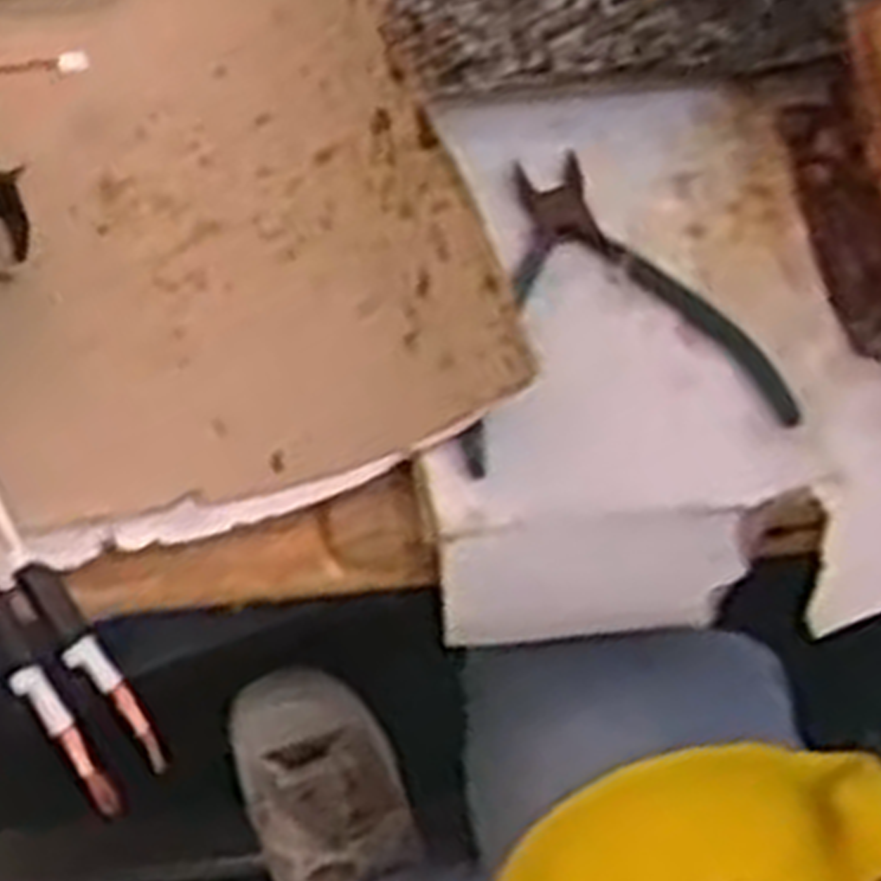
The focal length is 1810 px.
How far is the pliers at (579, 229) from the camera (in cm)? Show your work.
Edge pixels: (470, 428), (799, 426)
Physical size across the line of sight ≈ 13.0 cm
Apparent size = sqrt((799 - 470)^2 + (428 - 426)^2) = 329 px
Depth = focal length * physical size / apparent size = 1810 * 13.0 / 329 = 71.5 cm
